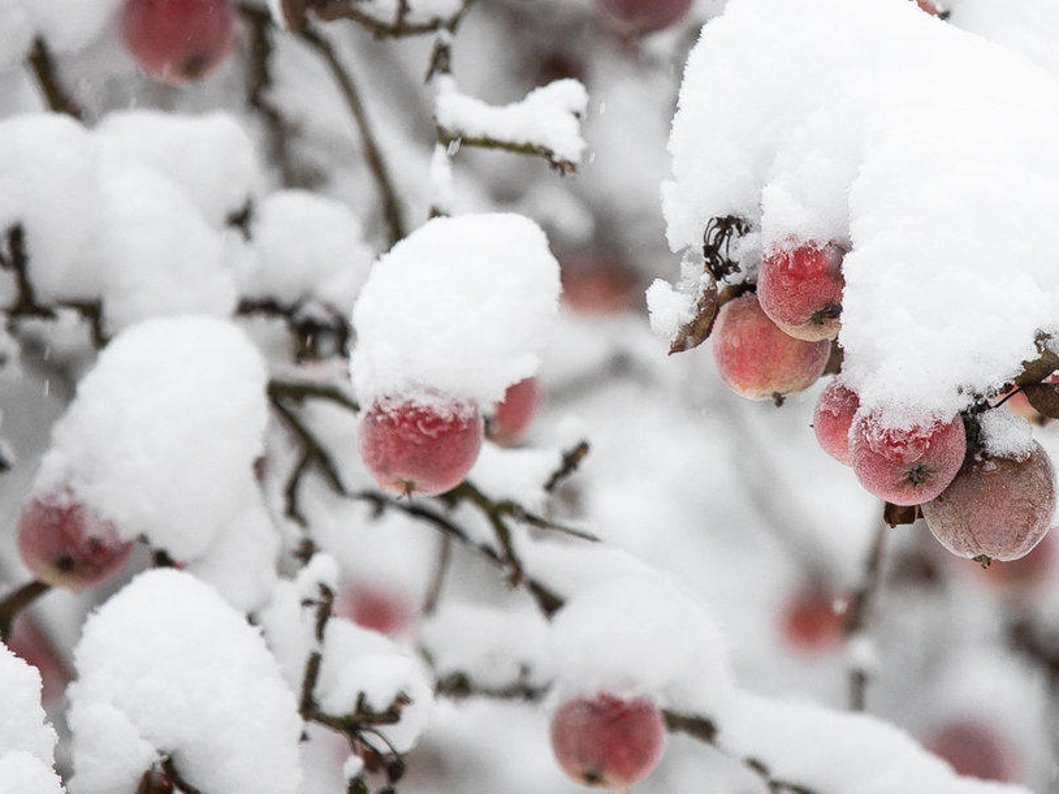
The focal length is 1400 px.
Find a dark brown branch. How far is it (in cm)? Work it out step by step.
Location: (363, 133)
Endpoints: (310, 25), (403, 236)
Span in the image = sqrt((403 - 310)**2 + (236 - 25)**2) = 231 px
Actual span ~ 9.6 cm
Distance = focal length * actual span / span in the image = 1400 * 9.6 / 231 = 58.2 cm
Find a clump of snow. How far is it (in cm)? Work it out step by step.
Location: (164, 432)
Endpoints: (115, 523), (224, 323)
Span in the image = sqrt((224 - 115)**2 + (523 - 323)**2) = 228 px
Actual span ~ 8.1 cm
Distance = focal length * actual span / span in the image = 1400 * 8.1 / 228 = 49.7 cm
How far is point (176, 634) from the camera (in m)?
0.45
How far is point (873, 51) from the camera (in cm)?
39.0
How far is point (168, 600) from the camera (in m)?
0.46
